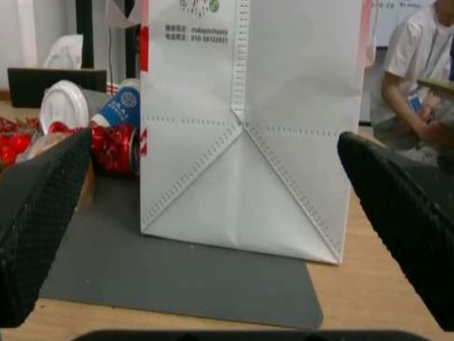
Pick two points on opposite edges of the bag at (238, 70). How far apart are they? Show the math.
Real size ≈ 18.4 cm
Endpoints: (140, 61), (361, 83)
Size in pixels = √((361 - 140)² + (83 - 61)²) = 222 px
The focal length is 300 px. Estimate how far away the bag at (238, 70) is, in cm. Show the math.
Depth = focal length × real size / size in pixels = 300 × 18.4 / 222 = 24.9 cm
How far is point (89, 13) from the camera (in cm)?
94.8
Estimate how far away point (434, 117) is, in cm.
155.9
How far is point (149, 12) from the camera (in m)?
0.264
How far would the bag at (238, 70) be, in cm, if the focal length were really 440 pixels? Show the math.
Depth = focal length × real size / size in pixels = 440 × 18.4 / 222 = 36.5 cm
